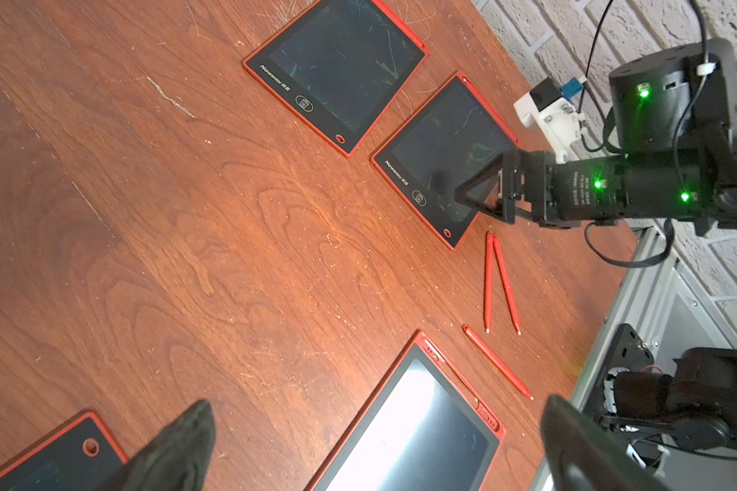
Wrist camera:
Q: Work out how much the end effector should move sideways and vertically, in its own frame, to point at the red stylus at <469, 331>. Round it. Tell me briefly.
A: Shift 10 cm to the right and 19 cm down.
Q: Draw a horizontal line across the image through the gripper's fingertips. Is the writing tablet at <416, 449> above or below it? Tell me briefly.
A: The writing tablet at <416, 449> appears below the gripper's fingertips in the image.
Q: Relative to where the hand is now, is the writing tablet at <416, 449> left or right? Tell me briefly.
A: right
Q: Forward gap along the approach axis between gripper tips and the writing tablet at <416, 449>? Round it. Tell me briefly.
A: 13 cm from the fingertips.
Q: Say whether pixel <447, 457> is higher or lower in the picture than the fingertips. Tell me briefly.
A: In the picture, pixel <447, 457> appears lower than the fingertips.
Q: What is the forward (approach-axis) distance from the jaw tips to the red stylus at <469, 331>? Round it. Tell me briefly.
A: 21 cm ahead.
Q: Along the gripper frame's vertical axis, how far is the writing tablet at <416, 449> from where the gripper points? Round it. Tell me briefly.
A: Shift 24 cm down.
